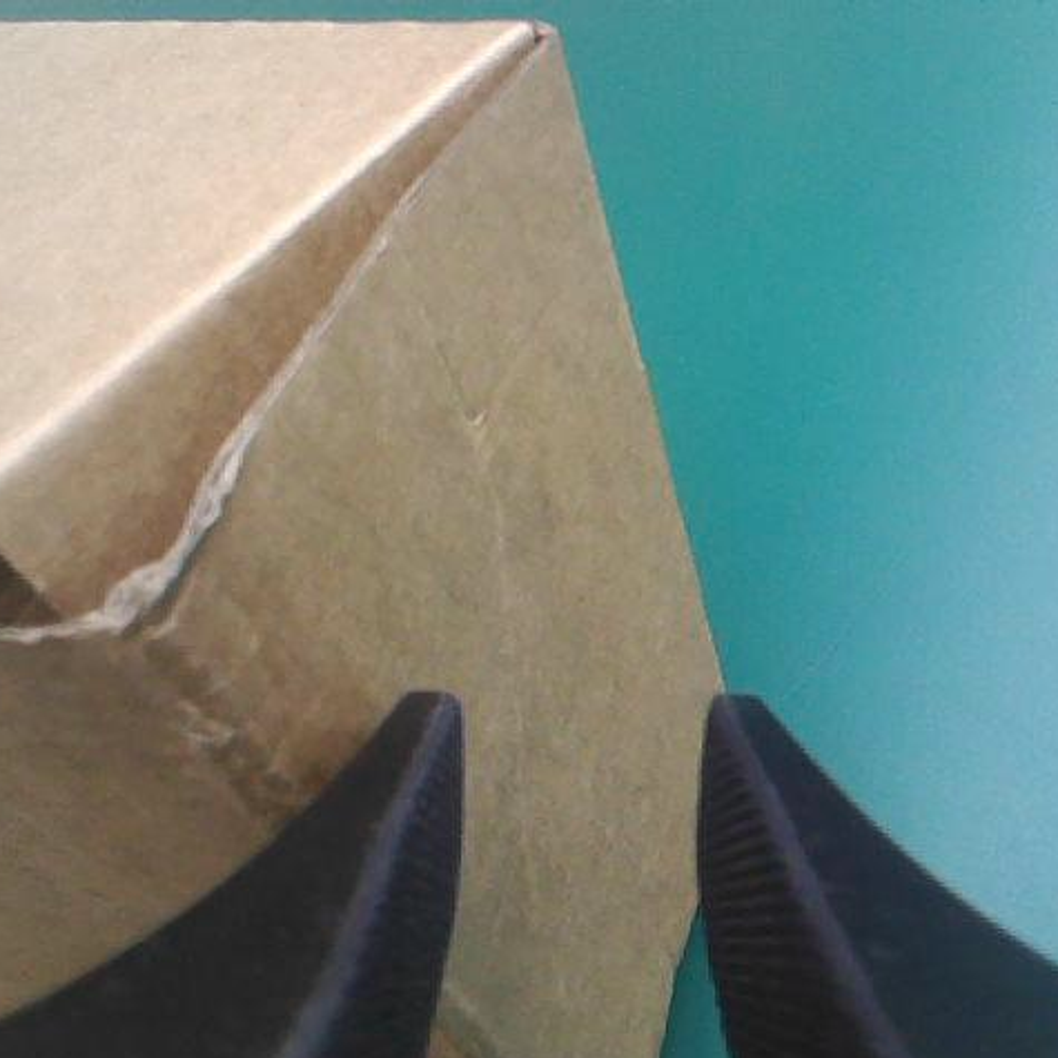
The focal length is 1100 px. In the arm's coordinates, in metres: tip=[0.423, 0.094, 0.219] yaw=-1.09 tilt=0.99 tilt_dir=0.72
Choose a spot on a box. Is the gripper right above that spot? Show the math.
Box: at (261, 433)
Spot straight below the gripper: (798, 987)
Gap right in the picture ≈ -0.015 m
Gap up in the picture ≈ 0.018 m
Picture right, in the arm's axes = (cos(yaw), sin(yaw)) = (cos(-1.09), sin(-1.09)) = (0.462, -0.887)
Picture up, in the arm's axes = (-sin(yaw), cos(yaw)) = (0.887, 0.462)
Move = gap right × picture right + gap up × picture up = -0.015 × (0.462, -0.887) + 0.018 × (0.887, 0.462) = (0.009, 0.022) m
New position = tip + move = (0.423, 0.094) + (0.009, 0.022) = (0.432, 0.116) m
Length of the move = √(0.009² + 0.022²) = 0.024 m
Lined up (within 0.02 m)? 0.024 ≥ 0.02, so no
